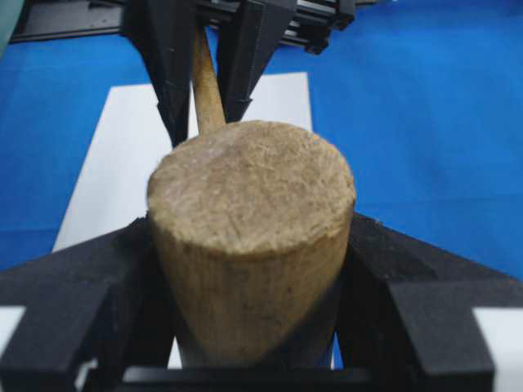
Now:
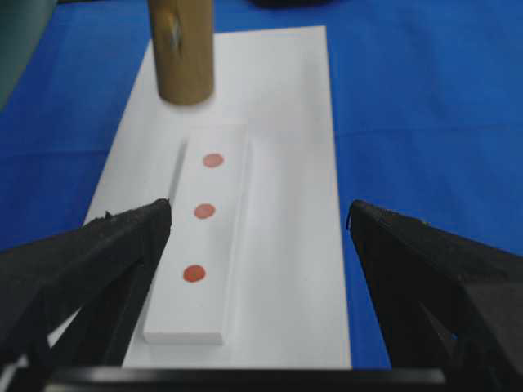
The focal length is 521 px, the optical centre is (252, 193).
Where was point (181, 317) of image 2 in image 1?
out of view
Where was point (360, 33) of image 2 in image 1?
[348, 81]
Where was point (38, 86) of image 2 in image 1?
out of view
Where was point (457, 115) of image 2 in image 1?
[463, 184]
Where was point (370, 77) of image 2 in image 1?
[361, 135]
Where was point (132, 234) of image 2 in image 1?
on the gripper
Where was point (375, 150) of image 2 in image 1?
hidden
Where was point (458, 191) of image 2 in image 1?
hidden
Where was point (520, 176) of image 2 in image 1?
out of view
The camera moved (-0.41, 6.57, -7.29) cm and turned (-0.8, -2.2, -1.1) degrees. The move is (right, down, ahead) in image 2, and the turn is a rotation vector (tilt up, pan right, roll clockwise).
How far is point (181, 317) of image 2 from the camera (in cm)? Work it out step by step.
In image 1: out of view, so can't triangulate
Depth ≈ 35.3 cm
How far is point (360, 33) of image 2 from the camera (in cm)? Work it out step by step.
In image 1: (348, 81)
Lens distortion: small
With the camera's turn undone = (348, 81) rotated by (0.8, 2.2, 1.1) degrees = (371, 75)
Parallax in y = 75 - 33 = 42 px
Pixels from centre = 75 - 193 = -118 px
Depth = (focal length · move down - pixels from centre · move ahead) / parallax = (521 · 6.57 - (-118) · (-7.29)) / 42 = (3422.97 - 860.22) / 42 = 2562.75 / 42 = 61.0 cm
